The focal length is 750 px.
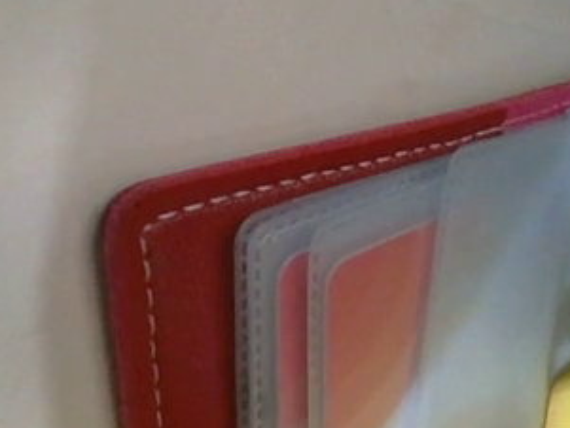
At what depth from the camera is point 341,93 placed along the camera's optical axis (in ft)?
0.291

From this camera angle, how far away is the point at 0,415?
0.068 meters

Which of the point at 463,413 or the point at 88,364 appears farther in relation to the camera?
the point at 463,413

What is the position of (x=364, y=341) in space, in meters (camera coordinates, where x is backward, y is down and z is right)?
(-0.096, 0.017, 0.010)

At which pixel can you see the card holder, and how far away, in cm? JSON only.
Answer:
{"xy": [167, 355], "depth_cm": 7.7}

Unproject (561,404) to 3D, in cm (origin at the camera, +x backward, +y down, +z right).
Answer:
(-13.7, 3.5, 5.0)

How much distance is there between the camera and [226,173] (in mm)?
78

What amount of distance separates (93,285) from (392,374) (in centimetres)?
4.8

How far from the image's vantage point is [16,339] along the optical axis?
0.067 metres

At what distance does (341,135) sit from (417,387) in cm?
4.0

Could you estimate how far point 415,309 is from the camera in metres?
0.103

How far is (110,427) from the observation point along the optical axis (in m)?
0.077

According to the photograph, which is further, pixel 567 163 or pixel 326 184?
pixel 567 163

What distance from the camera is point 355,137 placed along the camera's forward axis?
9.1 centimetres

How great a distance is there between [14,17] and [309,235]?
0.040 m

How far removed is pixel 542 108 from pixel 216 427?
66 mm

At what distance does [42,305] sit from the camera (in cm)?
6.8

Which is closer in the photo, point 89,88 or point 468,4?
point 89,88
